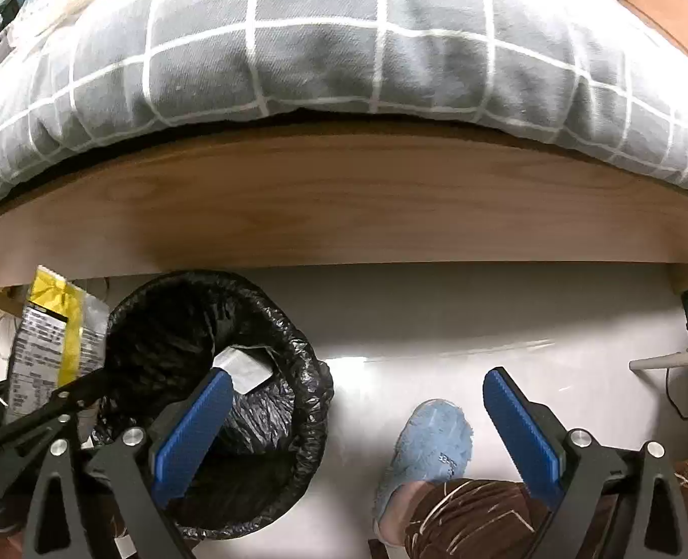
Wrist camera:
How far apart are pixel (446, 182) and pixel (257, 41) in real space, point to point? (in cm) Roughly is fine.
My estimate is 15 centimeters.
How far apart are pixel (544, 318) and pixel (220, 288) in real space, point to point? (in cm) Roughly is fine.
My estimate is 59 centimeters.
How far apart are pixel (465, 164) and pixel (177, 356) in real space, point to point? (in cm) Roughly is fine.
My estimate is 42 centimeters.
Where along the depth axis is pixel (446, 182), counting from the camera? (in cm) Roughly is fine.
19 centimeters or so.
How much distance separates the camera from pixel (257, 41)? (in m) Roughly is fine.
Maybe 0.09 meters.
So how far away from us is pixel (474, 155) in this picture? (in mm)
The depth is 163 millimeters.
